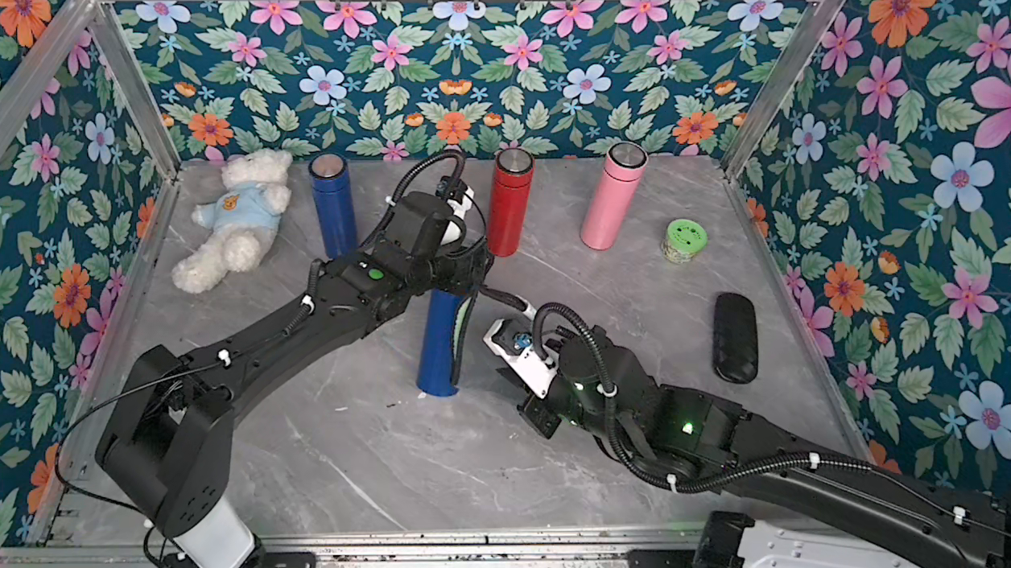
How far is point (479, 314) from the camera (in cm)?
71.9
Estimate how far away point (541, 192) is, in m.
1.182
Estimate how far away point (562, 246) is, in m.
1.101
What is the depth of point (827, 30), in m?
0.989
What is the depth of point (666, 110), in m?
1.169
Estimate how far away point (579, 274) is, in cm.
105.7
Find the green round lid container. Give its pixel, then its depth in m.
(684, 238), 1.045 m
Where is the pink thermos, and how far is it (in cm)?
(625, 162), 93.3 cm
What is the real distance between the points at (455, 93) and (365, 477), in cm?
69.3
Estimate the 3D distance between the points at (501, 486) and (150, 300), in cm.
66.6
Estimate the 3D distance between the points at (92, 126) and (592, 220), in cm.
88.2
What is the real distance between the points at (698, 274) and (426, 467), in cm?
59.4
